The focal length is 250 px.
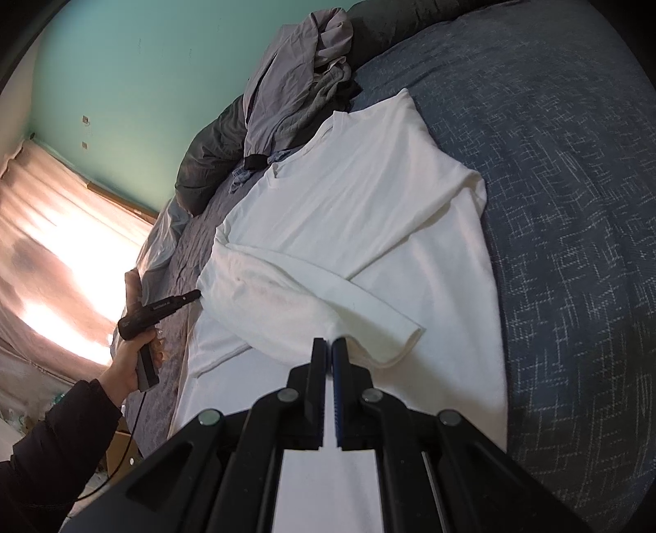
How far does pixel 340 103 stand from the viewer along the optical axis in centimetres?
38.9

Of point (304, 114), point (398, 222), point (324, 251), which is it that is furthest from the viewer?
point (304, 114)

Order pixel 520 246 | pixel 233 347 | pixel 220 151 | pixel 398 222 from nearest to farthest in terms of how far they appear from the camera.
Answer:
1. pixel 520 246
2. pixel 398 222
3. pixel 233 347
4. pixel 220 151

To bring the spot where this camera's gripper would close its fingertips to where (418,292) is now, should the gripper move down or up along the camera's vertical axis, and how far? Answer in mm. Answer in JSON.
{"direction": "up", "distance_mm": 29}

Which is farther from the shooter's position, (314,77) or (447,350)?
(314,77)

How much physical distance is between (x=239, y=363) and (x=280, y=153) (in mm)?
452

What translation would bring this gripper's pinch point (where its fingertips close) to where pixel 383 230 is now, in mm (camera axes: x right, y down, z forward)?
(41, -75, 59)

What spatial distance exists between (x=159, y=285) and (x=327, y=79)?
1.101 meters

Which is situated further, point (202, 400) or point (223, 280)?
point (223, 280)

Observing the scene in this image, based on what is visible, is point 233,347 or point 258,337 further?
point 233,347

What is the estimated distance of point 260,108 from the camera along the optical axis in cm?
52.9

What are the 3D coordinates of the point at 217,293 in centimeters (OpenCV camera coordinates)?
(-17.3, 2.0, 36.4)

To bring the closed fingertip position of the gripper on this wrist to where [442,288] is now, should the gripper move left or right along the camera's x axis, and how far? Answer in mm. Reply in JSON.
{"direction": "right", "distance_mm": 66}

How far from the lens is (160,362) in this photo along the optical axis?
0.363 metres

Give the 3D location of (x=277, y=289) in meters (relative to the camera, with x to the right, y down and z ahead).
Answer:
(-0.048, 0.008, 0.234)

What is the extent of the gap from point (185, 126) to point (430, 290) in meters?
1.470

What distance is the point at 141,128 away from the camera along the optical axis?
966mm

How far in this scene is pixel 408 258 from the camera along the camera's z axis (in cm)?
16.3

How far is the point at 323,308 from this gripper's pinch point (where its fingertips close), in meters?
0.047

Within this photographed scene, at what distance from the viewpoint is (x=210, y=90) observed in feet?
2.753

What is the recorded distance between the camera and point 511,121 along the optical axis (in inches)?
5.38

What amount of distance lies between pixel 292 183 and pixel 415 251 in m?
0.269

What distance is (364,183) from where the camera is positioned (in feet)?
0.760

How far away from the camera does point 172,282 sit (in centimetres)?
82.2

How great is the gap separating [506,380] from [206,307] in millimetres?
409

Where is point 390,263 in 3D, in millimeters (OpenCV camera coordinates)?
(43, -12, 173)
